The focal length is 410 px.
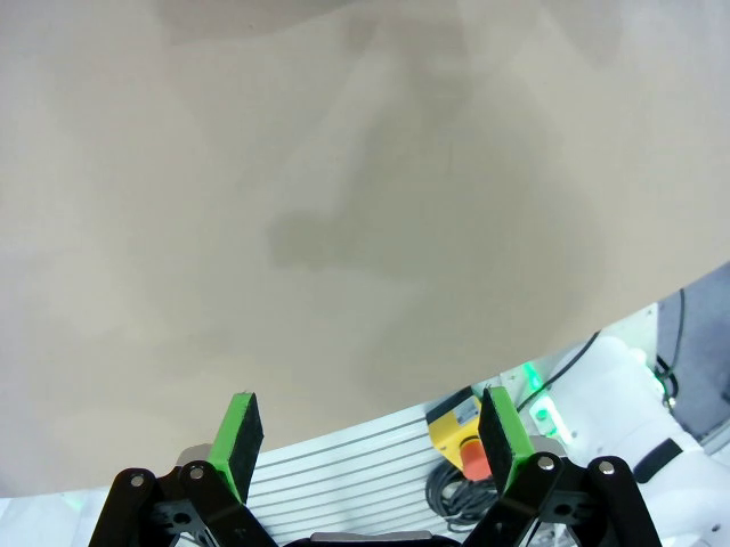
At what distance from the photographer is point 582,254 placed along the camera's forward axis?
0.912 ft

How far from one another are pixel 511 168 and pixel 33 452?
56.8 centimetres

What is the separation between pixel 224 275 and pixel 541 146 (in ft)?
0.74

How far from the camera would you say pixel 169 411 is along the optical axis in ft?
1.04

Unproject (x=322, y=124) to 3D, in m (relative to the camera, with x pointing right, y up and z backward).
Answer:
(-0.025, 0.092, -0.230)

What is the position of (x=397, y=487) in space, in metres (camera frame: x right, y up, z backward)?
(0.050, -0.319, -0.586)

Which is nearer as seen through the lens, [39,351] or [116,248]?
[116,248]

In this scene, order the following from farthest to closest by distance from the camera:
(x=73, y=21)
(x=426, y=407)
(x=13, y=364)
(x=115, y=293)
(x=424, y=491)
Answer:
(x=424, y=491), (x=426, y=407), (x=13, y=364), (x=115, y=293), (x=73, y=21)

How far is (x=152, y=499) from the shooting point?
8.1cm

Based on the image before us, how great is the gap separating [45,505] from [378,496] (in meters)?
0.62

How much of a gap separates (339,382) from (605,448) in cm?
29.9

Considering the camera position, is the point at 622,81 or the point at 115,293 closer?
the point at 622,81

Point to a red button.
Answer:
(475, 460)

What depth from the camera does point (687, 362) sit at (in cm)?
127.6

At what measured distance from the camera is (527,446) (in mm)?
95

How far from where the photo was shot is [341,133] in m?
0.23

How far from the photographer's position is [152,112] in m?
0.22

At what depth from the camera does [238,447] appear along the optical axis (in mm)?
103
